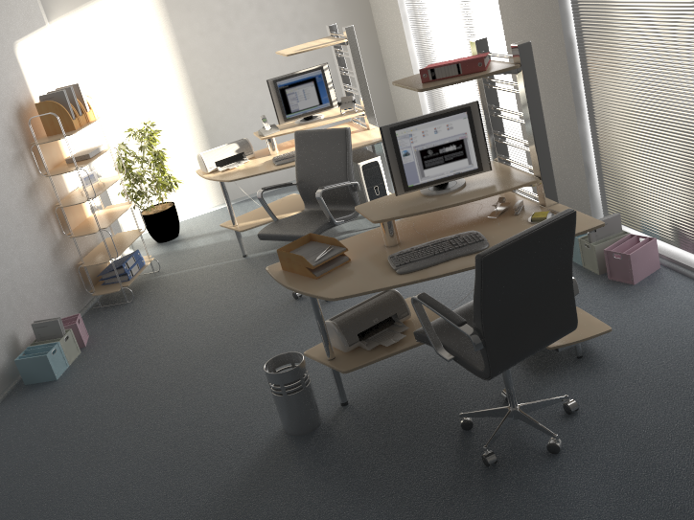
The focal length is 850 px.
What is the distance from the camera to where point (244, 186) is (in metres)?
8.61

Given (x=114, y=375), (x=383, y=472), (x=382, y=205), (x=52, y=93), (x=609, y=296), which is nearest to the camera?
(x=383, y=472)

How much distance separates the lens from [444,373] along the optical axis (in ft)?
14.8

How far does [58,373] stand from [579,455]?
3592 millimetres

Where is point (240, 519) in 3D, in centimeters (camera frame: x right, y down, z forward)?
(-47, 115, 379)

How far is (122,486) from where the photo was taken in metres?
4.27

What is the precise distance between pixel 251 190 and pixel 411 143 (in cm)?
452

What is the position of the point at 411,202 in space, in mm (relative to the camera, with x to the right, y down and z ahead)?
(336, -298, 4403)

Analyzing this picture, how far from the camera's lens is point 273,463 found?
4123mm

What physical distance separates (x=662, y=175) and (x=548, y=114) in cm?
111

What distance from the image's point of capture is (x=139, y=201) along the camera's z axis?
834 centimetres

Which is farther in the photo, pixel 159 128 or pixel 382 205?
pixel 159 128

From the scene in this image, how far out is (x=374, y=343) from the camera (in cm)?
437

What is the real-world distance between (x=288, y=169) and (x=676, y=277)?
4698 millimetres

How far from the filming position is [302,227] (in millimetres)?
5582

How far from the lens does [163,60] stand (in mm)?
8030

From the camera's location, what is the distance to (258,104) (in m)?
8.42

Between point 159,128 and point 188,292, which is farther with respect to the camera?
point 159,128

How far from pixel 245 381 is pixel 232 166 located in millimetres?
2377

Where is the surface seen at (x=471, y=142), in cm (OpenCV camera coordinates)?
(64, -60, 435)

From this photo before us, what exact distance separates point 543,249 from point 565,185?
2.72 metres

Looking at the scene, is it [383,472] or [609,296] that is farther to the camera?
[609,296]

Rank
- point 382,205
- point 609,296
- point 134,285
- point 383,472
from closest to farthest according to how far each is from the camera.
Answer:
point 383,472
point 382,205
point 609,296
point 134,285
